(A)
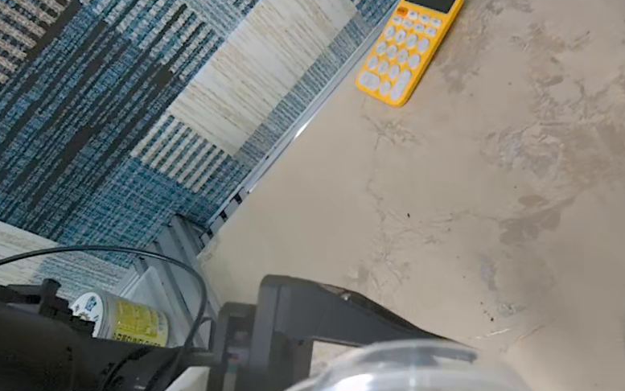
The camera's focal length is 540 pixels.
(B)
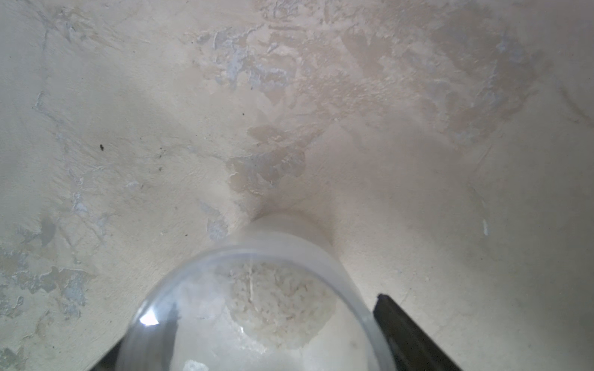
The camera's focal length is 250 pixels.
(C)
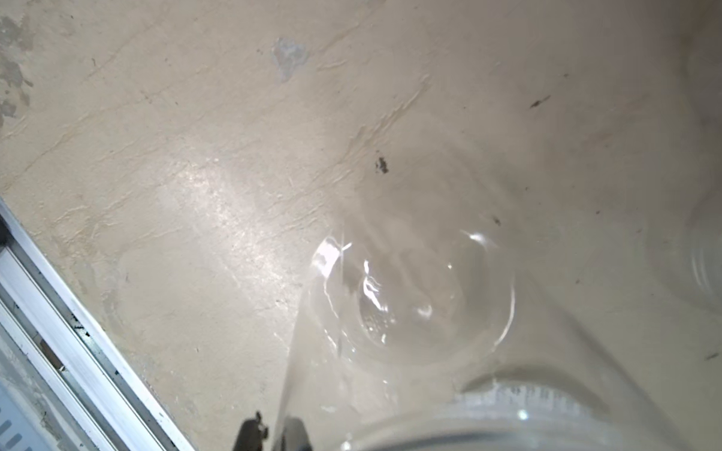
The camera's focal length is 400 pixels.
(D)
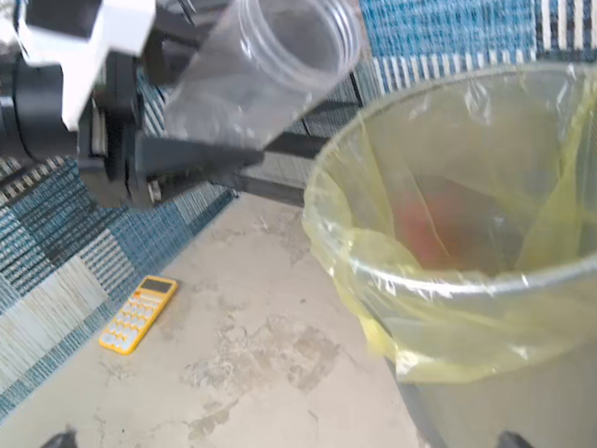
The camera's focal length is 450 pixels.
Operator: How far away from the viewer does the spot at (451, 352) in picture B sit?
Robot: 0.175 metres.
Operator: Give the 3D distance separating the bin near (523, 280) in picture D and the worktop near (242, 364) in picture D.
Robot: 0.473 metres.
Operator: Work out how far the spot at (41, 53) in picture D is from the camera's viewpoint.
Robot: 0.200 metres.
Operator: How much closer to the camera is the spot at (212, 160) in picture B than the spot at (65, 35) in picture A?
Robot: 0.460 metres.
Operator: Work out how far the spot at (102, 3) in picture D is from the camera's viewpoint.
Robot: 0.177 metres.
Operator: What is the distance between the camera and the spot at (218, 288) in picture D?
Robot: 0.784 metres.
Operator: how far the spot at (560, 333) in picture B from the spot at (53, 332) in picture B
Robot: 0.349 metres.
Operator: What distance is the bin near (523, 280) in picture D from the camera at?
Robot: 0.248 metres.
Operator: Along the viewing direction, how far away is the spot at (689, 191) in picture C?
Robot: 0.194 metres.
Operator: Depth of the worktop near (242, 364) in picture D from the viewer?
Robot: 0.648 metres.
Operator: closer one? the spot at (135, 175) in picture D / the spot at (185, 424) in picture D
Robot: The spot at (135, 175) in picture D.
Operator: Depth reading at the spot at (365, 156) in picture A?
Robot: 0.629 metres.
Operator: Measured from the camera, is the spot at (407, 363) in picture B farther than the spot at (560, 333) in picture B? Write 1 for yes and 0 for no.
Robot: 0
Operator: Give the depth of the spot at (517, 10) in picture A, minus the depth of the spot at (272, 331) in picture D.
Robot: -0.103 metres.
